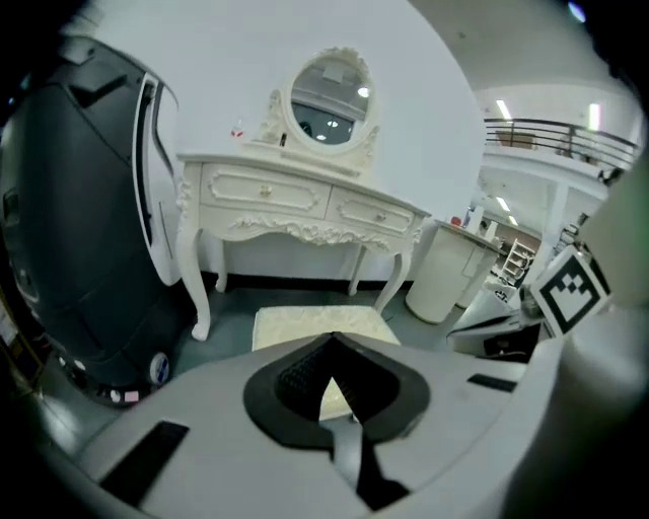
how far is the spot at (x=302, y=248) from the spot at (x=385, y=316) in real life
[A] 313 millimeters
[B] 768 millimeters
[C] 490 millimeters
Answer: [B] 768 millimeters
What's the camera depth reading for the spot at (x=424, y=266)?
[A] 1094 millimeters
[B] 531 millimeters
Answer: [A] 1094 millimeters
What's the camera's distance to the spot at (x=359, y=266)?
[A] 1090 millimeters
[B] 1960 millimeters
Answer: [A] 1090 millimeters
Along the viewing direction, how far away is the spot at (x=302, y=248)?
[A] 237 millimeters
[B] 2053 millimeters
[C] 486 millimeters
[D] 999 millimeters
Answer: [D] 999 millimeters
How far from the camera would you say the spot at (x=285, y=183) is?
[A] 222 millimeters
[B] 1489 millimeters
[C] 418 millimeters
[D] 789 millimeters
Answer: [C] 418 millimeters
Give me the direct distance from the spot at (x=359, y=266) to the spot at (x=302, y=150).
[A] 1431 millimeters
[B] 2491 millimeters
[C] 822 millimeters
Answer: [C] 822 millimeters
